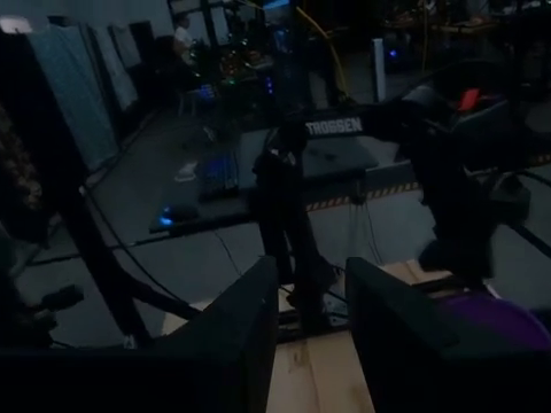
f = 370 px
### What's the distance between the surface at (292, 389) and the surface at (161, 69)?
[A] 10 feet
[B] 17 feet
[B]

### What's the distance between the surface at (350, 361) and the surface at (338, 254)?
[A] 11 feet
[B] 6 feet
[B]

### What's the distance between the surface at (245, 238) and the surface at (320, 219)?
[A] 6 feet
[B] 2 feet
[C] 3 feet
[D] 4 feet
[B]

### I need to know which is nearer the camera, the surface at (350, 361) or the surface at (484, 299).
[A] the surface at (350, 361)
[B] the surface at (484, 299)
[B]

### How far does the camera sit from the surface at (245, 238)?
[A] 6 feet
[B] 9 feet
[B]

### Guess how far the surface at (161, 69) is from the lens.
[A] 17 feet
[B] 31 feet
[A]

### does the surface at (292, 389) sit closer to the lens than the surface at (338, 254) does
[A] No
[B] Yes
[B]

